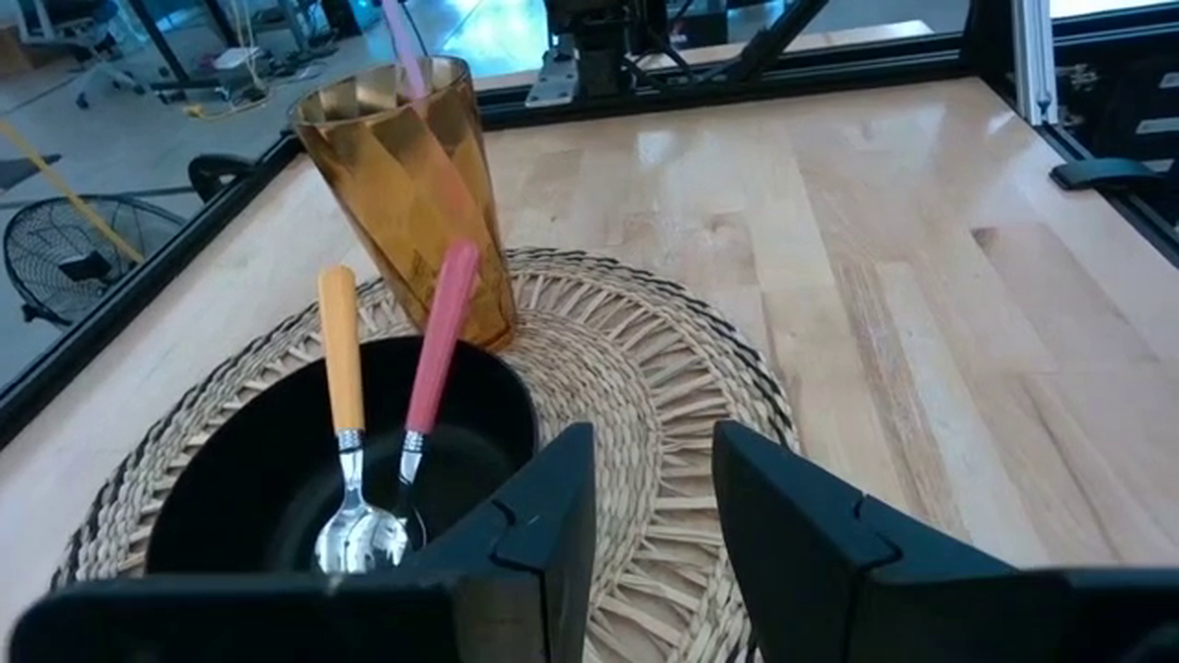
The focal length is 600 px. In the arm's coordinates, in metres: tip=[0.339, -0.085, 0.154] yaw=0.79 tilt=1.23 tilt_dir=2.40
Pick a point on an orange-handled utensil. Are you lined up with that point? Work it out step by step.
Orange-handled utensil: pixel (336, 376)
Going straight down, the gripper lands: below the picture
Error right in the picture ≈ -0.144 m
Error up in the picture ≈ 0.132 m
Picture right, in the arm's axes = (cos(yaw), sin(yaw)) = (cos(0.79), sin(0.79)) = (0.704, 0.710)
Picture up, in the arm's axes = (-sin(yaw), cos(yaw)) = (-0.710, 0.704)
Move = error right · picture right + error up · picture up = -0.144 · (0.704, 0.710) + 0.132 · (-0.710, 0.704) = (-0.195, -0.009) m
New position = tip + move = (0.339, -0.085) + (-0.195, -0.009) = (0.144, -0.094) m
Length of the move = √((-0.195)² + (-0.009)²) = 0.195 m
Lined up (within 0.02 m)? 0.195 ≥ 0.02, so no
